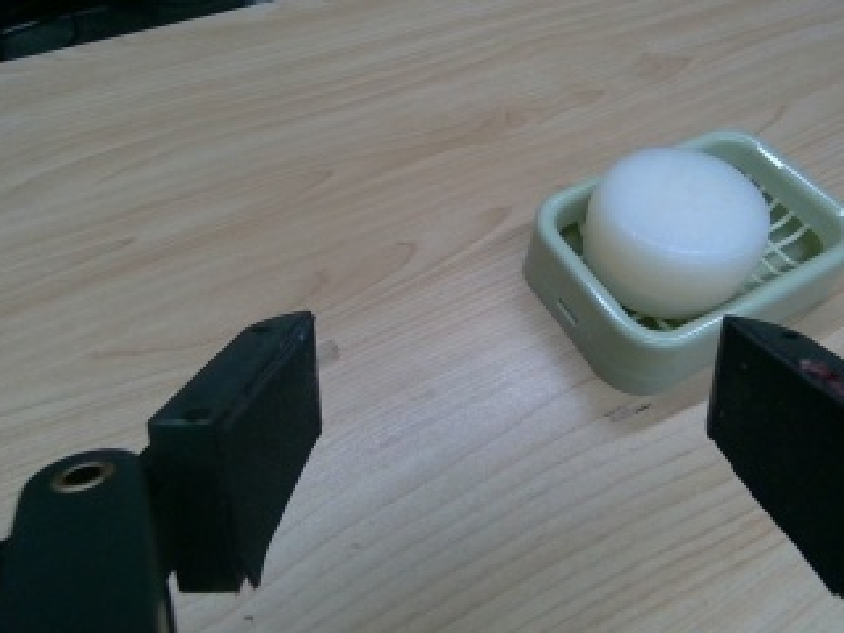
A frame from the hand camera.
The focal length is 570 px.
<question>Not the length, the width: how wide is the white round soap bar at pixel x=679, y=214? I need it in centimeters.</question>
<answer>6.4 centimeters.</answer>
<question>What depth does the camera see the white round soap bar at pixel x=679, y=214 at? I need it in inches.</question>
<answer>8.1 inches.</answer>
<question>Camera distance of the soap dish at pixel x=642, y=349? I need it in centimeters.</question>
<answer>20.2 centimeters.</answer>
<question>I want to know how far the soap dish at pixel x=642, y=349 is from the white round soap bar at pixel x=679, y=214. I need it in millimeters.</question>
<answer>50 millimeters.</answer>
